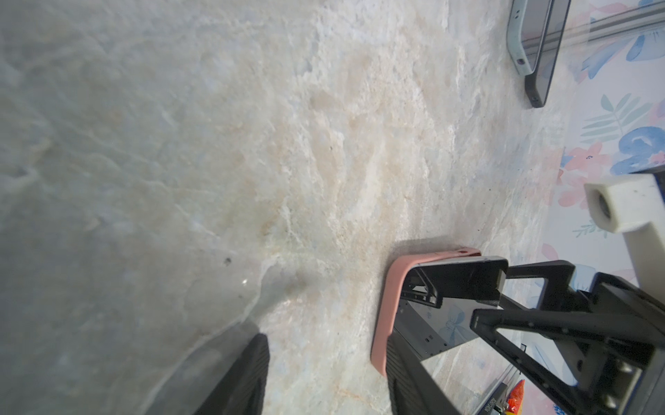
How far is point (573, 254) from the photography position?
54.6 centimetres

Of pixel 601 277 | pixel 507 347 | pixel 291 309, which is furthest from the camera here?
pixel 601 277

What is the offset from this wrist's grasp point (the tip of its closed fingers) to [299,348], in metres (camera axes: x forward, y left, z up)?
(0.016, 0.012, -0.009)

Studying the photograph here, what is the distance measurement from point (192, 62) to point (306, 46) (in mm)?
43

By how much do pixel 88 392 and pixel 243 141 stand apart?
81 millimetres

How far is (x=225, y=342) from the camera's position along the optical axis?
3.43 inches

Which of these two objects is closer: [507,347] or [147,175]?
[147,175]

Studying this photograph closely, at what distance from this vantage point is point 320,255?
0.362 ft

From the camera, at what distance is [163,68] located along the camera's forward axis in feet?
0.212

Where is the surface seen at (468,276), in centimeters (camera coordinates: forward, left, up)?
(18.4, -11.3, -4.7)

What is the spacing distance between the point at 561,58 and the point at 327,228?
0.521 meters

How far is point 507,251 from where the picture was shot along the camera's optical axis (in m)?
0.339

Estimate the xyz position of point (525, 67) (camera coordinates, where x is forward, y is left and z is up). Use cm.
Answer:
(24.3, -20.8, 14.2)

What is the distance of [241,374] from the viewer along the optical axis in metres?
0.070

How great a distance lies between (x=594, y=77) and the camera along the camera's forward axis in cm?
54.7

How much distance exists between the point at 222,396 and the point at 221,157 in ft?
0.215

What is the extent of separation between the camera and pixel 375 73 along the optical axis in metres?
0.116

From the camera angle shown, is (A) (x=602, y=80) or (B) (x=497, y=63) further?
(A) (x=602, y=80)

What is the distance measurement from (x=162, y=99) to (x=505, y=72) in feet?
0.956

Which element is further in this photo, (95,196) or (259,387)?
(259,387)

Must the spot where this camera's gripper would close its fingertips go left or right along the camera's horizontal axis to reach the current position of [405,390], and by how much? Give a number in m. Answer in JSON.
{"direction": "right", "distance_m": 0.025}

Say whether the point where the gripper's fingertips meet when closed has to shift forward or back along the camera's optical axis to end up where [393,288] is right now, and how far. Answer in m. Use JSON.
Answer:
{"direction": "forward", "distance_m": 0.048}

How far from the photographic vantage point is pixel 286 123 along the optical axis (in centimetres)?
9.0

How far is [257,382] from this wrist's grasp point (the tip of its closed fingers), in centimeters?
2.8

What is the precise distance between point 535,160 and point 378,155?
38.7 centimetres

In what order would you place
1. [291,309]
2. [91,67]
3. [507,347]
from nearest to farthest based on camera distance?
1. [91,67]
2. [291,309]
3. [507,347]

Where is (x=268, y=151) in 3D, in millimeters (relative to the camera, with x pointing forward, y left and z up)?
(87, 22, 21)
